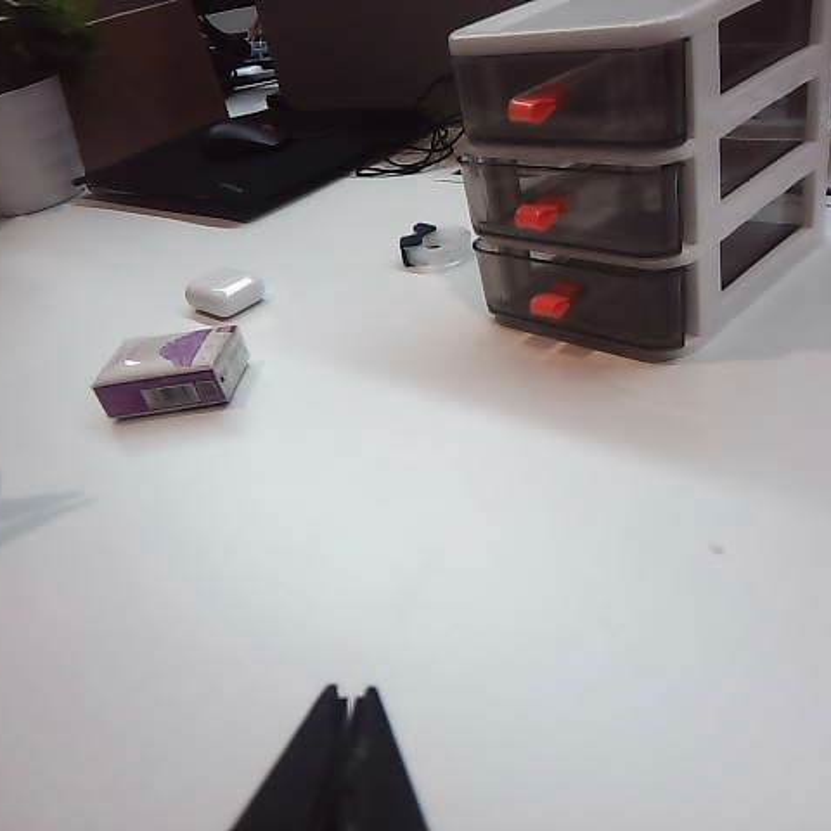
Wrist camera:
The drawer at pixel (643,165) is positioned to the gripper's right.
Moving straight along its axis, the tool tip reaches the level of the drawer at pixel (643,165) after 29.7 centimeters.
